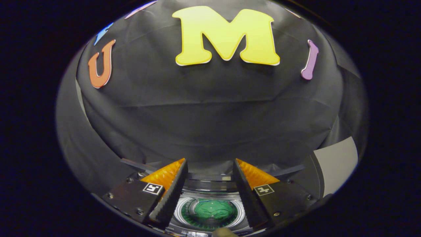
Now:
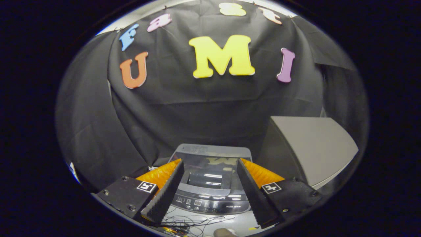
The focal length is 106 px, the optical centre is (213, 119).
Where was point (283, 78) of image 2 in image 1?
[306, 74]
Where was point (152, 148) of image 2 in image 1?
[137, 154]
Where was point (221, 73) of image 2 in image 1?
[227, 57]
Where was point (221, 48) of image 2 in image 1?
[229, 21]
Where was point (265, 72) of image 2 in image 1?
[289, 66]
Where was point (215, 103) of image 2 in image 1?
[212, 106]
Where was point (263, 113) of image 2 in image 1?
[276, 117]
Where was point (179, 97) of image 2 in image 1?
[157, 96]
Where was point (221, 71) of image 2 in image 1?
[227, 54]
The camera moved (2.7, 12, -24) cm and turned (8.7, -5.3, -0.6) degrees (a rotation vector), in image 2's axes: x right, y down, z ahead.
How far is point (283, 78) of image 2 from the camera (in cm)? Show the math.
In image 1: (306, 74)
Lens distortion: too large to triangulate
Depth by eye ~ 55.2 cm
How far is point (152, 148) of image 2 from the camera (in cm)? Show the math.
In image 1: (137, 154)
Lens distortion: too large to triangulate
Depth by eye ~ 96.9 cm
